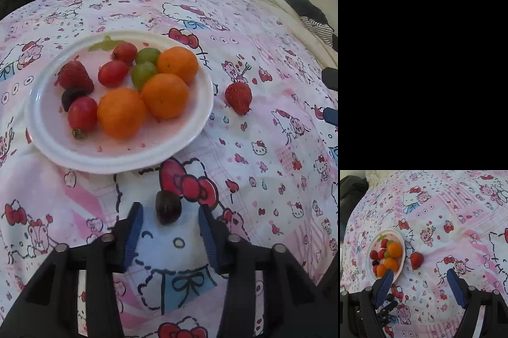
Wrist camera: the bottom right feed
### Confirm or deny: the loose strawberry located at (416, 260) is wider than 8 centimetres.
no

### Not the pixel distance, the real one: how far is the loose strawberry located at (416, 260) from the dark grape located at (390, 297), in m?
roughly 0.139 metres

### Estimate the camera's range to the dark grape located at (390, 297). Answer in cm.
roughly 22.3 centimetres

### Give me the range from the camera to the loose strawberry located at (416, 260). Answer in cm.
roughly 20.5 centimetres

